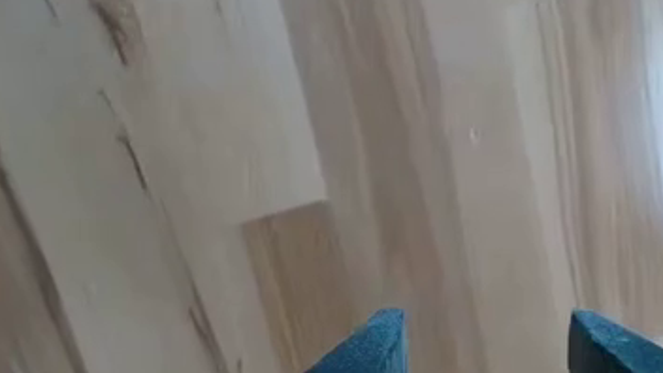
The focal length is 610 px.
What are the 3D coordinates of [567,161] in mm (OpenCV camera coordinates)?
(103, -11, 256)

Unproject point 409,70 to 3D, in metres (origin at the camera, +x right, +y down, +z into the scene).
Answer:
(0.030, -0.043, 0.229)

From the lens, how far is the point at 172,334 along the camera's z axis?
0.206m

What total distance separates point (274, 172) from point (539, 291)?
0.415 feet

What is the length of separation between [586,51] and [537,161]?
0.177 ft

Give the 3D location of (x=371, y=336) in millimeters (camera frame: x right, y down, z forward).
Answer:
(6, 23, 93)

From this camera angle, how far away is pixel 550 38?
0.250 metres

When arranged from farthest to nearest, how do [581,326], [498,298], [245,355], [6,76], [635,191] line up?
[635,191] → [498,298] → [245,355] → [6,76] → [581,326]

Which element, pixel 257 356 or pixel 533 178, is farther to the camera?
pixel 533 178

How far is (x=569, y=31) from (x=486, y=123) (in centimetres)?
5.8

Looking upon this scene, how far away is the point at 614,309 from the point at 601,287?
0.015 m

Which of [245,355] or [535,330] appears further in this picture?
[535,330]

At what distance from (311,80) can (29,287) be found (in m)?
0.108

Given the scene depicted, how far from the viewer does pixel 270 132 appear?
0.700 ft

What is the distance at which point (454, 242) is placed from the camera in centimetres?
23.9

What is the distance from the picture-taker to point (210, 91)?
0.678 feet

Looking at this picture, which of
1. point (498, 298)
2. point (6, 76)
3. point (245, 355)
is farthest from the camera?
point (498, 298)

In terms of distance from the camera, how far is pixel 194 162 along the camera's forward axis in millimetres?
206

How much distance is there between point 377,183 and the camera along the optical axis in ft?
0.745

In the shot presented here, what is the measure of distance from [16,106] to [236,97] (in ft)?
0.200

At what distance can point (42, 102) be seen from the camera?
7.56 inches

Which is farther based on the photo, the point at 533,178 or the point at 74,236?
the point at 533,178

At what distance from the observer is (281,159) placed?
8.48 inches
